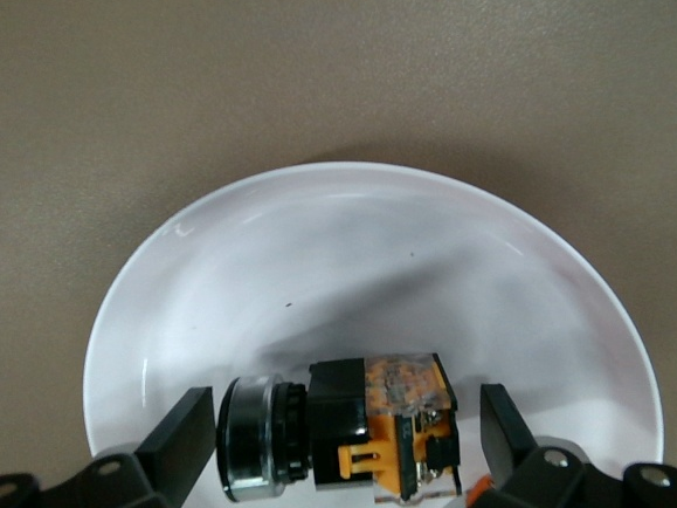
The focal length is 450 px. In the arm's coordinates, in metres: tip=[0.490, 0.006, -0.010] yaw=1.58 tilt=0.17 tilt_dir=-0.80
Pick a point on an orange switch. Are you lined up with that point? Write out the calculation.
Orange switch: at (352, 426)
Going straight down, the gripper lands at: (346, 393)
Error right in the picture ~ 0.008 m
Error up in the picture ~ 0.014 m, after correcting for the viewing angle (in raw pixels, the point is below the landing spot)
Picture right, in the arm's axes = (cos(yaw), sin(yaw)) = (cos(1.58), sin(1.58)) = (-0.009, 1.000)
Picture up, in the arm's axes = (-sin(yaw), cos(yaw)) = (-1.000, -0.009)
Move = error right * picture right + error up * picture up = 0.008 * (-0.009, 1.000) + 0.014 * (-1.000, -0.009) = (-0.014, 0.008) m
Goal = tip + move = (0.490, 0.006) + (-0.014, 0.008) = (0.476, 0.014) m
Distance to move = sqrt((-0.014)**2 + 0.008**2) = 0.016 m
Lined up (within 0.02 m)? 0.016 < 0.02, so yes
